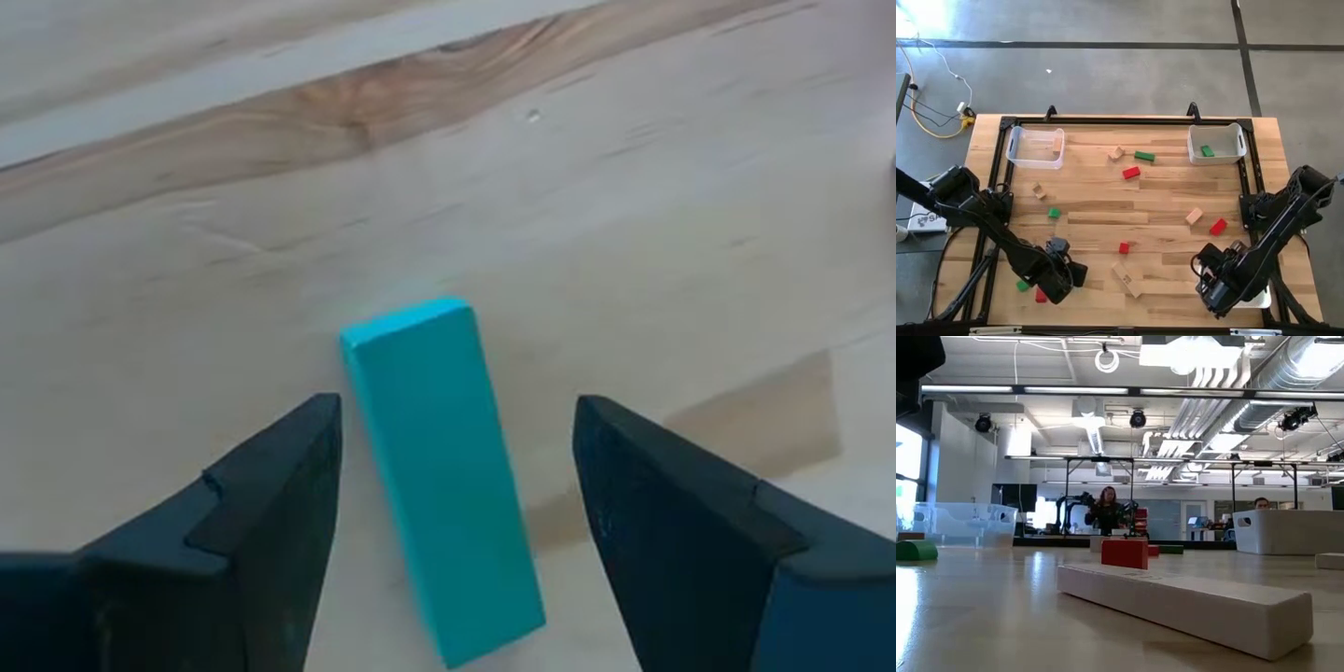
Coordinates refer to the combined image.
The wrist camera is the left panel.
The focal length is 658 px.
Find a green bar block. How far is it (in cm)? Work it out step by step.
Pixel: (441, 474)
Endpoints: (389, 499), (509, 463)
Apparent span = √((509 − 389)² + (499 − 463)²) = 125 px
True span ≈ 2.5 cm
Distance from the camera = focal length × true span ÷ apparent span = 658 × 2.5 ÷ 125 = 13.2 cm
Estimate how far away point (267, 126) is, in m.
0.124
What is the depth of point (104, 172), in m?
0.118
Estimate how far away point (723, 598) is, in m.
0.065
